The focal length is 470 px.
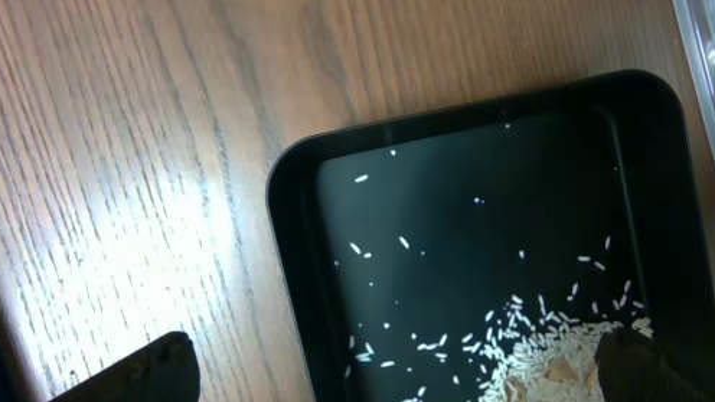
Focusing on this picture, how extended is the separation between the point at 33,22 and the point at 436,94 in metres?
0.198

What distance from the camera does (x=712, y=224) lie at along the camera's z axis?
0.794 feet

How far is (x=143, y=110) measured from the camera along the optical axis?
0.238m

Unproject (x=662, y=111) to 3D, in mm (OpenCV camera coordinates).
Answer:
(140, -41, 202)

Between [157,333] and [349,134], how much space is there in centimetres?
14.4

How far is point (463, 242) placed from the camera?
239mm

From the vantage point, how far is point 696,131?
238mm

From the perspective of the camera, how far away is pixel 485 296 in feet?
0.792

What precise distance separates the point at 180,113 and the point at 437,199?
13.5 cm

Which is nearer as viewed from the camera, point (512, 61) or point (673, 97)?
point (673, 97)

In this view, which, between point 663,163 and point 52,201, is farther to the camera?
point 52,201

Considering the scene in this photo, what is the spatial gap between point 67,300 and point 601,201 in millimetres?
278

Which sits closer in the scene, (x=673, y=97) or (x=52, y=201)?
(x=673, y=97)

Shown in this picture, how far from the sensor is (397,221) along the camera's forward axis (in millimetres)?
238

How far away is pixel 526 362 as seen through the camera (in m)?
0.243

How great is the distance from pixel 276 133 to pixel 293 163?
0.121ft

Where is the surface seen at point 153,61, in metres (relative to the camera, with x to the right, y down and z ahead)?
(-0.099, -0.069, 0.236)

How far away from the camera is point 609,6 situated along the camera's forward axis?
0.234m

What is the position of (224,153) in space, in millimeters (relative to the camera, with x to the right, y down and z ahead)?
(-66, -24, 240)

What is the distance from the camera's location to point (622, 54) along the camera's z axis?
236mm

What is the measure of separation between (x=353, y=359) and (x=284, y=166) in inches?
4.30
